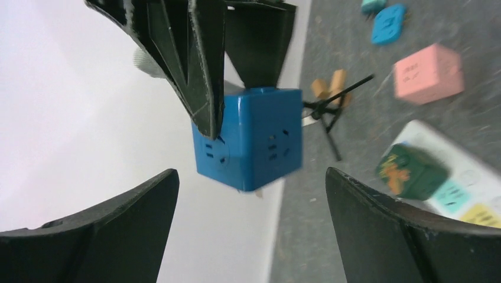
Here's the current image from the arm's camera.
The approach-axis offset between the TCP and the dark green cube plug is 9.0 centimeters.
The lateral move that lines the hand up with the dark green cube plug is 19.7 centimeters to the right.
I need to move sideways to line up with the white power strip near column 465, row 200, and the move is 25.8 centimeters to the right.
